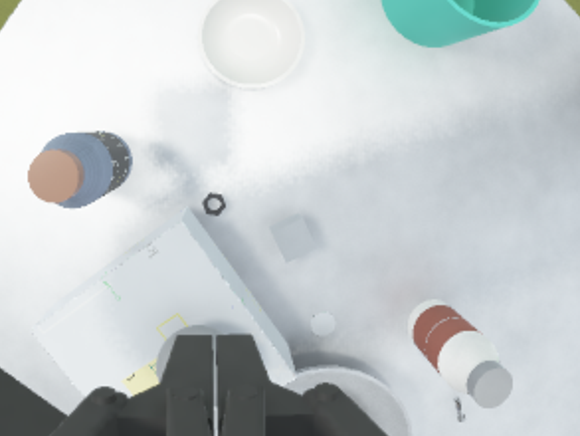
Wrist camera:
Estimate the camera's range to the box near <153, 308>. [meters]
0.374 m
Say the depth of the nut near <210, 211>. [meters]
0.427 m
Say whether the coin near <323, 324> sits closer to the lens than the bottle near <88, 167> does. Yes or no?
no
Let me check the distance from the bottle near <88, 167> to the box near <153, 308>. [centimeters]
11.4 cm
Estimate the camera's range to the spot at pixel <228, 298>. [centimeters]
37.9 cm
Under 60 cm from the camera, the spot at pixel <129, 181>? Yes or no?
yes
